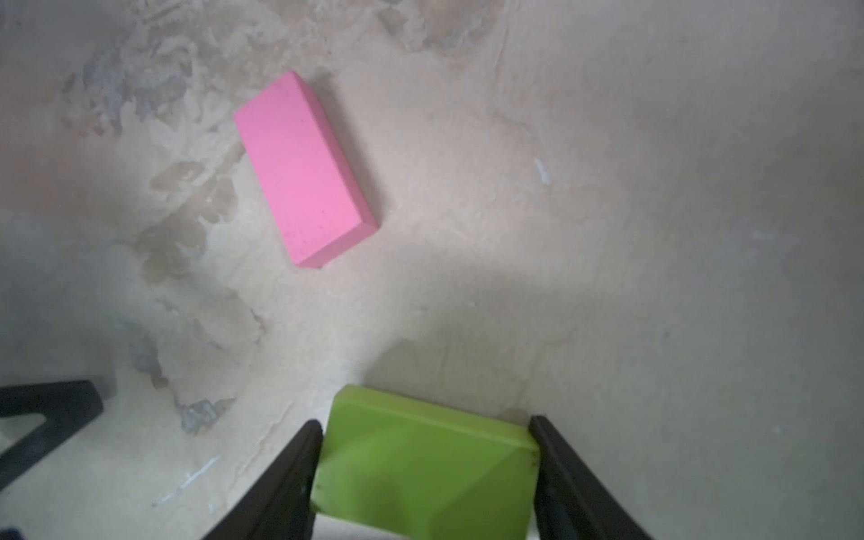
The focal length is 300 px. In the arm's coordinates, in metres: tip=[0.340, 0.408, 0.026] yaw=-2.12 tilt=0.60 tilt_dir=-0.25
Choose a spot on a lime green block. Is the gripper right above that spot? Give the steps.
Lime green block: at (427, 471)
Going straight down, the gripper lands at: (428, 440)
Gap right in the picture ≈ 0.002 m
Gap up in the picture ≈ -0.003 m
Picture right, in the arm's axes = (cos(yaw), sin(yaw)) = (cos(-2.12), sin(-2.12)) = (-0.522, -0.853)
Picture up, in the arm's axes = (-sin(yaw), cos(yaw)) = (0.853, -0.522)
Move = gap right × picture right + gap up × picture up = 0.002 × (-0.522, -0.853) + (-0.003) × (0.853, -0.522) = (-0.004, 0.000) m
New position = tip + move = (0.340, 0.408) + (-0.004, 0.000) = (0.336, 0.408) m
Length of the move = √((-0.004)² + 0.000²) = 0.004 m
Lined up (within 0.02 m)? 0.004 < 0.02, so yes
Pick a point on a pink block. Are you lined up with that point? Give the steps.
Pink block: at (313, 194)
Going straight down, the gripper lands at: (428, 440)
Gap right in the picture ≈ -0.040 m
Gap up in the picture ≈ 0.074 m
Picture right, in the arm's axes = (cos(yaw), sin(yaw)) = (cos(-2.12), sin(-2.12)) = (-0.522, -0.853)
Picture up, in the arm's axes = (-sin(yaw), cos(yaw)) = (0.853, -0.522)
Move = gap right × picture right + gap up × picture up = -0.040 × (-0.522, -0.853) + 0.074 × (0.853, -0.522) = (0.084, -0.005) m
New position = tip + move = (0.340, 0.408) + (0.084, -0.005) = (0.424, 0.403) m
Length of the move = √(0.084² + (-0.005)²) = 0.084 m
Lined up (within 0.02 m)? 0.084 ≥ 0.02, so no
